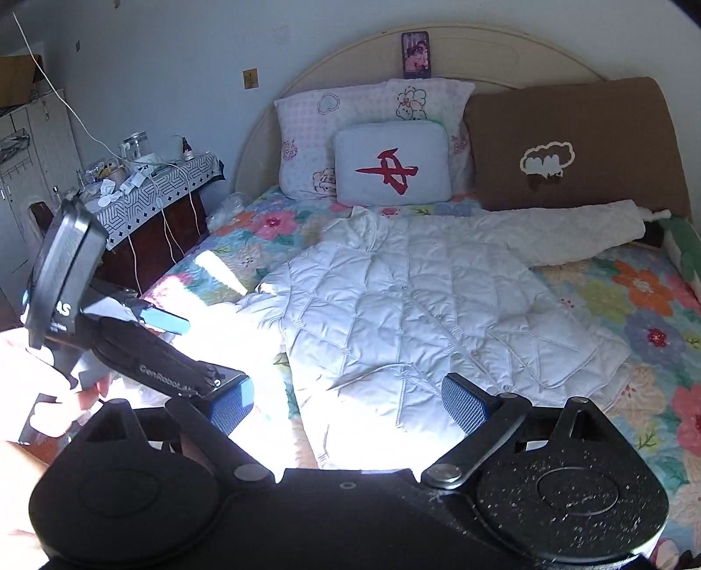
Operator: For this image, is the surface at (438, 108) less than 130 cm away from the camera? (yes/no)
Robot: Yes
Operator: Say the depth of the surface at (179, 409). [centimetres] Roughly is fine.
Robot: Estimated at 8 cm.
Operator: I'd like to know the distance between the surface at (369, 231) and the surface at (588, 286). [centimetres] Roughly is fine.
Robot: Close to 48 cm.
